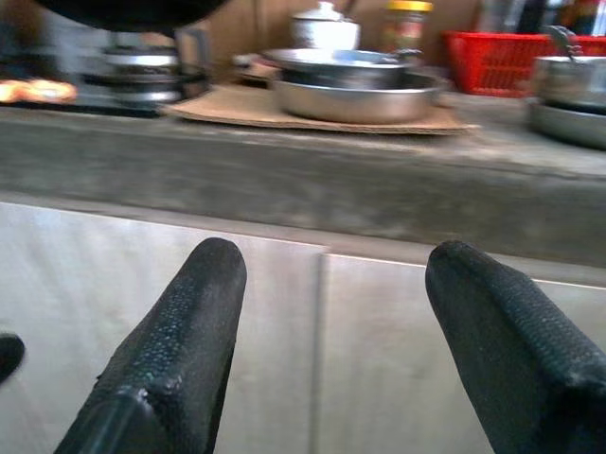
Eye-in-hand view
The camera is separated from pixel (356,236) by 36.3 centimeters.
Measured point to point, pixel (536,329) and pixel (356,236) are 30.0 centimeters apart.
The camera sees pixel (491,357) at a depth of 7.2 centimeters.
